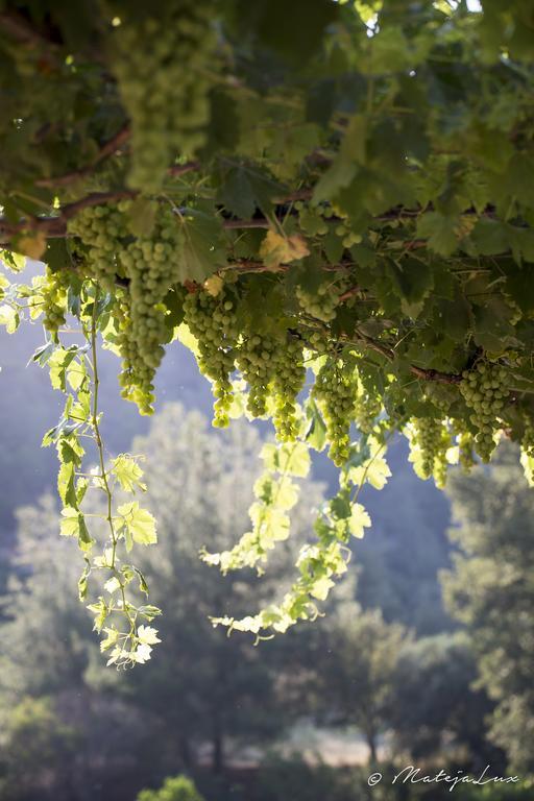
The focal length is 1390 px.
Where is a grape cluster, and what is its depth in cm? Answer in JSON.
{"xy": [136, 286], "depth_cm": 187.7}
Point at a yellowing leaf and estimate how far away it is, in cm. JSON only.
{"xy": [282, 248], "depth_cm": 203.4}
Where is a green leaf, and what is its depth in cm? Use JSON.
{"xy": [199, 245], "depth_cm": 204.6}
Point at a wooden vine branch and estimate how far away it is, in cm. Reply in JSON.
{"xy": [91, 166], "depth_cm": 171.1}
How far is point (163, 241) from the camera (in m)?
1.877
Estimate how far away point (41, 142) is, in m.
1.713
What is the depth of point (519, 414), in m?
2.726
